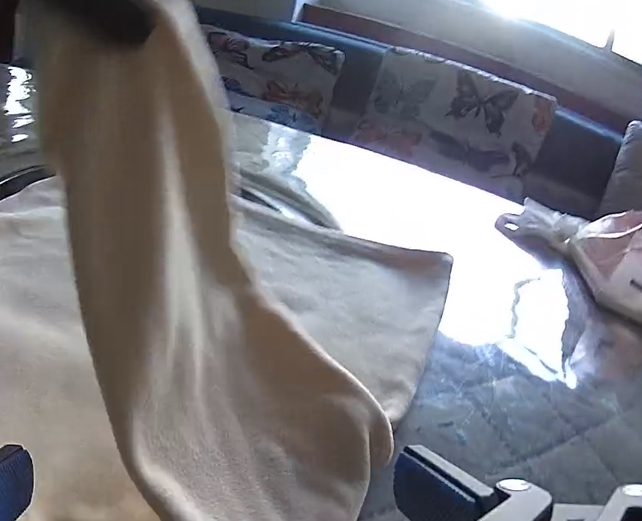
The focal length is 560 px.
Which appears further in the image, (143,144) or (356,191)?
(356,191)

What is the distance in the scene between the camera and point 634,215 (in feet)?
1.472

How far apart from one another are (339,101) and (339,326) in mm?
1743

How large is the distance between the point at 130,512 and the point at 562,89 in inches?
91.79

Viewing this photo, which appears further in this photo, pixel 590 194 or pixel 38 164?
pixel 590 194

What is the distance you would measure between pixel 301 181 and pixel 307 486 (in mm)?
364

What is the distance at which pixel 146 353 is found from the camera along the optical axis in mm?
158

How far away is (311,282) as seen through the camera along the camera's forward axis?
1.093ft

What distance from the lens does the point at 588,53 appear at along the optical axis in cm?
230.6

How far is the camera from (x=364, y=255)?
378 millimetres

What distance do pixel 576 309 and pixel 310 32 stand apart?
1.756 meters

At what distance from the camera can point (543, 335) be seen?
35.8 cm

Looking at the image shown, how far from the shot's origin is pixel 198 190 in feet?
0.608

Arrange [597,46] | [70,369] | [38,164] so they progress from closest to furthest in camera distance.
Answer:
[70,369] → [38,164] → [597,46]

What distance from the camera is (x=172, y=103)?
17.4 centimetres

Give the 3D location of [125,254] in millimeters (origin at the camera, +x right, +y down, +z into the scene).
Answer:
(-59, -2, 162)

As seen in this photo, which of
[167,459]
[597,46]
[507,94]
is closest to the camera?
[167,459]

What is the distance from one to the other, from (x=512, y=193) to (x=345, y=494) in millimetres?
1766

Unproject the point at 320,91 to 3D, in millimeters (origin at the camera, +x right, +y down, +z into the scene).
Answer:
(13, -575, 1855)

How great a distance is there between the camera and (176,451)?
155 millimetres

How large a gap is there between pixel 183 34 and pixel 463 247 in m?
0.335

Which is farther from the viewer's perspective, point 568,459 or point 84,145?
point 568,459

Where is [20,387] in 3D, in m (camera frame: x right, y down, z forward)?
(-0.116, 0.049, 0.191)
